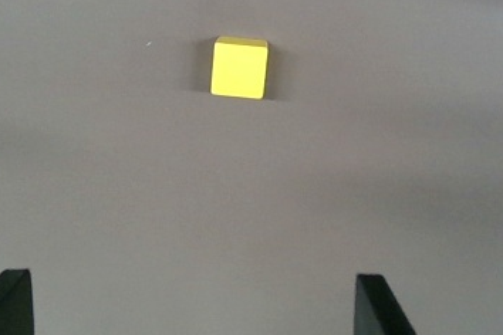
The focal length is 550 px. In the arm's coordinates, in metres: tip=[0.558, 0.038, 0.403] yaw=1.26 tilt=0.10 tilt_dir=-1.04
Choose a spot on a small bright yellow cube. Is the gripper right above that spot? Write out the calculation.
Small bright yellow cube: at (239, 57)
Going straight down, the gripper lands at: (246, 77)
Error right in the image: about -0.006 m
Error up in the image: about 0.019 m
Image right, in the arm's axes = (cos(yaw), sin(yaw)) = (cos(1.26), sin(1.26)) = (0.306, 0.952)
Image up, in the arm's axes = (-sin(yaw), cos(yaw)) = (-0.952, 0.306)
Move = error right * image right + error up * image up = -0.006 * (0.306, 0.952) + 0.019 * (-0.952, 0.306) = (-0.020, 0.000) m
Goal = tip + move = (0.558, 0.038) + (-0.020, 0.000) = (0.538, 0.038) m
Length of the move = sqrt((-0.020)^2 + 0.000^2) = 0.02000 m
Lined up (within 0.02 m)? 0.02000 >= 0.02, so no
